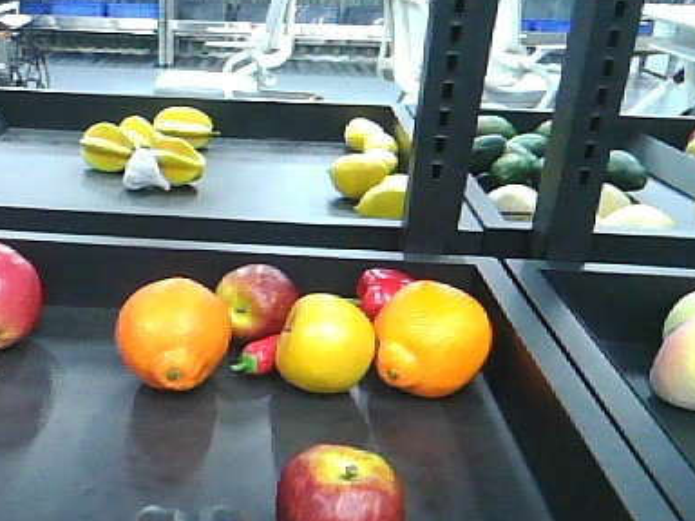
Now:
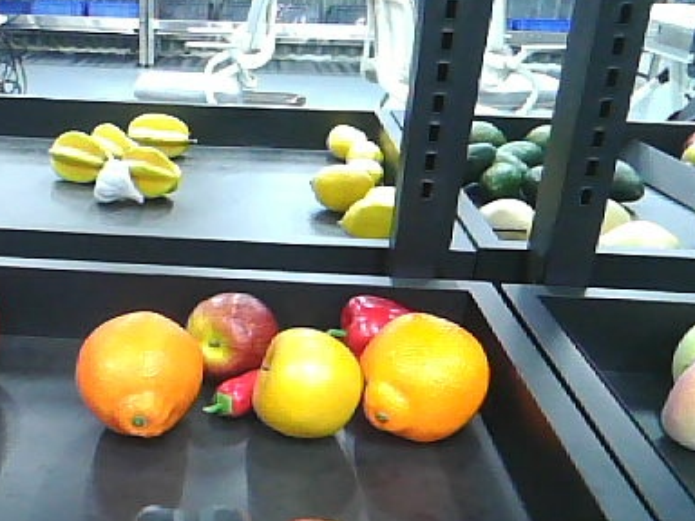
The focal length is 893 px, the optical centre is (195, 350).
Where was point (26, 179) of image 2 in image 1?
[58, 168]
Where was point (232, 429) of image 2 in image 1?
[256, 386]
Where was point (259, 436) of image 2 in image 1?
[281, 392]
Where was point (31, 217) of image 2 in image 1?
[67, 200]
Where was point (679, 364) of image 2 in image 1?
[667, 330]
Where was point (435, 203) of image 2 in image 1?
[444, 184]
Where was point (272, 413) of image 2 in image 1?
[293, 370]
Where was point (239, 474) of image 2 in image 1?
[264, 424]
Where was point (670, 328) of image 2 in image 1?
[662, 299]
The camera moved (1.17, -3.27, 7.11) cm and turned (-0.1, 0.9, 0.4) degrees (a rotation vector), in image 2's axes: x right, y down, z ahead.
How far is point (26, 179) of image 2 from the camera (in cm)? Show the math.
Match in image 1: (58, 168)
Lens distortion: small
With the camera's turn undone = (58, 168) rotated by (0.1, -0.9, -0.4) degrees = (42, 167)
Shift in x = 42 - 26 = 16 px
Pixels from centre = 42 - 195 = -153 px
Depth = (focal length * move right - pixels from centre * move ahead) / shift = (893 * 1.17 - (-153) * 7.11) / 16 = (1044.81 - (-1087.83)) / 16 = 2132.64 / 16 = 133.3 cm
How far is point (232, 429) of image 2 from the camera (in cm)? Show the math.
Match in image 1: (256, 386)
Lens distortion: small
With the camera's turn undone = (256, 386) rotated by (0.1, -0.9, -0.4) degrees = (242, 384)
Shift in y = 384 - 429 = -45 px
Pixels from centre = 384 - 350 = 34 px
Depth = (focal length * move down - pixels from centre * move ahead) / shift = (893 * (-3.27) - 34 * 7.11) / (-45) = (-2920.11 - 241.74) / (-45) = -3161.85 / (-45) = 70.3 cm
